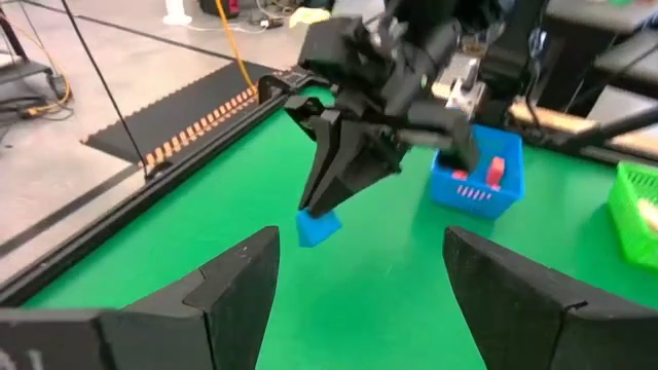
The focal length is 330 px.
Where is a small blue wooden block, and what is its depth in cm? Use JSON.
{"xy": [320, 228], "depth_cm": 26.7}
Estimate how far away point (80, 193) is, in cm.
156.9
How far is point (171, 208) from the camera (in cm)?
41.2
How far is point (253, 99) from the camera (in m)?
2.351
